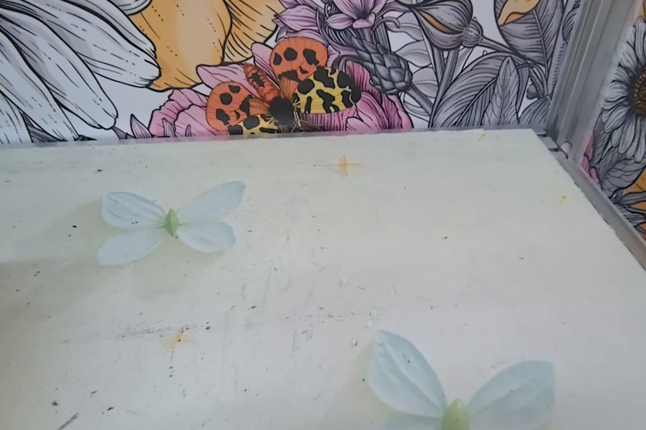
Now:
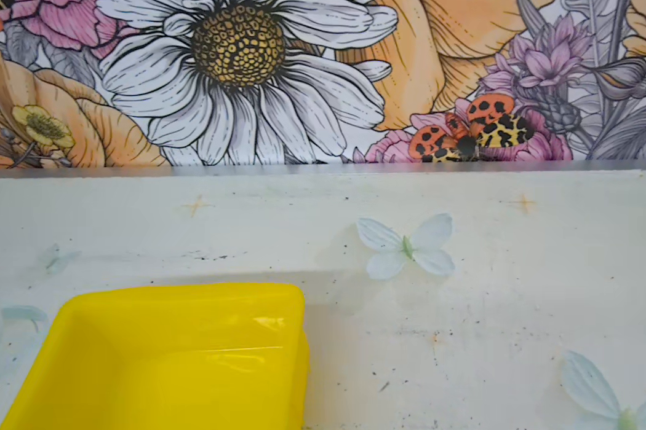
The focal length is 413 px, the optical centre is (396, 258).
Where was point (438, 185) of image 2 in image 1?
[236, 151]
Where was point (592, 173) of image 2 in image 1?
[429, 134]
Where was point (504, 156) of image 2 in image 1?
[332, 125]
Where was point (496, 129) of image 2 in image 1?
[314, 88]
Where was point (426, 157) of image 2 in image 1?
[234, 128]
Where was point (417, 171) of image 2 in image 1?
[216, 140]
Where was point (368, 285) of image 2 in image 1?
[92, 274]
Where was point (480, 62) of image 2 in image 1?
out of view
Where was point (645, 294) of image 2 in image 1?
[485, 252]
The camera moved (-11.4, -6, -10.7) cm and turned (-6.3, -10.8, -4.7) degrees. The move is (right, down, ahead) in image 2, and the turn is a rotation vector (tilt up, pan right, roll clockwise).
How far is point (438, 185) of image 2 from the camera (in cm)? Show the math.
Same point in image 1: (236, 151)
Lens distortion: small
Corrected for the turn = (236, 151) rotated by (6.3, 10.8, 4.7) degrees = (327, 98)
Shift in x = 327 - 438 = -111 px
Pixels from centre = 327 - 396 = -69 px
Depth = (focal length × move right - pixels from centre × move ahead) / shift = (413 × (-11.4) - (-69) × (-10.7)) / (-111) = (-4708.2 - 738.3) / (-111) = -5446.5 / (-111) = 49.1 cm
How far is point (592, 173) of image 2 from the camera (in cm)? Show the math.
Same point in image 1: (429, 134)
Lens distortion: small, but non-square pixels can throw off triangulation
Depth ≈ 49.3 cm
